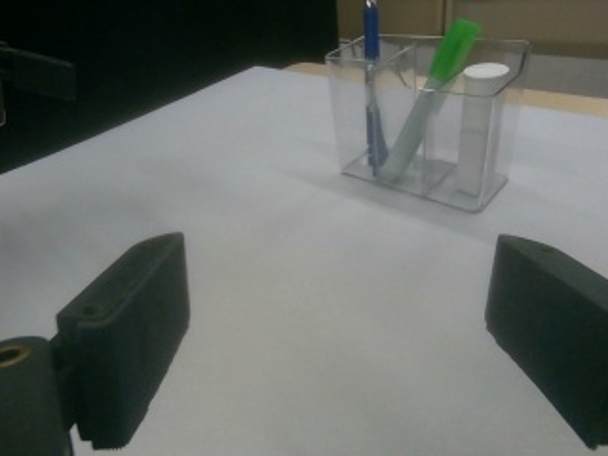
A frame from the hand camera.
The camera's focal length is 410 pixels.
1. Quick one: point (160, 257) or point (289, 75), which is farther out from the camera?
Farther: point (289, 75)
2. Can you see whether point (380, 181) or point (462, 246) is farther from the camera?
point (380, 181)
3. What is the distance between the camera and point (485, 413), in meters?
Around 0.183m.
4. From this vantage point, how far off is point (270, 396), in meters?
0.205m.
5. camera to point (211, 280) distance pls
(in meters)
Estimated at 0.279m.
